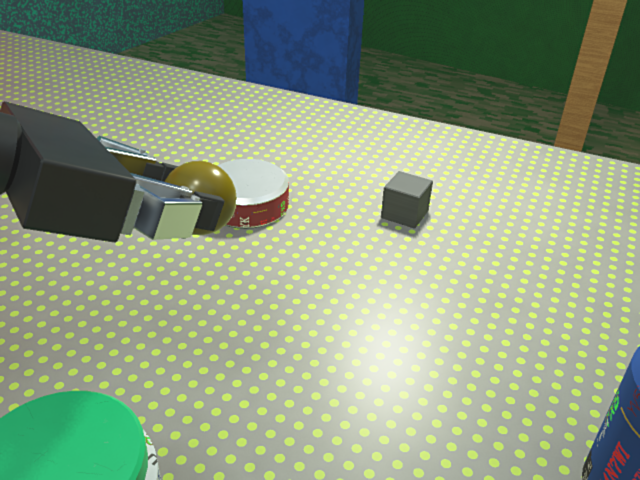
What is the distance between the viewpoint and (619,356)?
1.629ft

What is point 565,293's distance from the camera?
0.556m

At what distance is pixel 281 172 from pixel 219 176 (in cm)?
26.1

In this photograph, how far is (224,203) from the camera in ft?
1.255

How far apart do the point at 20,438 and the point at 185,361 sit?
7.40 inches

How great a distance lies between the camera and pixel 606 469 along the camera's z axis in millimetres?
367

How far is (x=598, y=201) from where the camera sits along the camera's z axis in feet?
2.232

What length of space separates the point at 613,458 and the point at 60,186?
1.075 feet

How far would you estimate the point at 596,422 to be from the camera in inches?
17.50

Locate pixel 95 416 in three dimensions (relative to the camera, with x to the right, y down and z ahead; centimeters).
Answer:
(-10.8, 8.5, 30.7)

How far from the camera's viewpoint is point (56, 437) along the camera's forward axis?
29.6cm

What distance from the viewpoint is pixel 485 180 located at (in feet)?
2.328

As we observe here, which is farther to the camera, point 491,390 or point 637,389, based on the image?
point 491,390

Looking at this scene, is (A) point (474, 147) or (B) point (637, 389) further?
(A) point (474, 147)

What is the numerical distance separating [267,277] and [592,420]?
0.280 m

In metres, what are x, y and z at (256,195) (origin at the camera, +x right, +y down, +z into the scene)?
(-0.060, -0.042, 0.605)

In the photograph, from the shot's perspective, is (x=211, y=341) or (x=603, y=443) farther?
(x=211, y=341)
